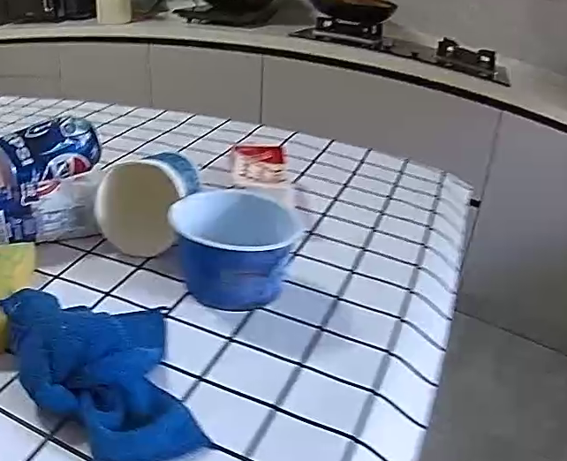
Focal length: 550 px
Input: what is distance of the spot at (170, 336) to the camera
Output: It's about 31 centimeters away.
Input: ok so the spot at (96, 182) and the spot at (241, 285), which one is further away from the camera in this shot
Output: The spot at (96, 182) sits farther back.
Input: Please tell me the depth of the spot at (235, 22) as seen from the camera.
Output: Roughly 188 centimeters from the viewpoint.
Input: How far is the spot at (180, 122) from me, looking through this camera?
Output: 68 centimeters or so.
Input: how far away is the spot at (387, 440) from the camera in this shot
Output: The camera is 27 centimeters from the spot at (387, 440).
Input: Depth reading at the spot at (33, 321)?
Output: I'd estimate 27 centimeters.
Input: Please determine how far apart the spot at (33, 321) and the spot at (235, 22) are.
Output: About 181 centimeters, straight-line.
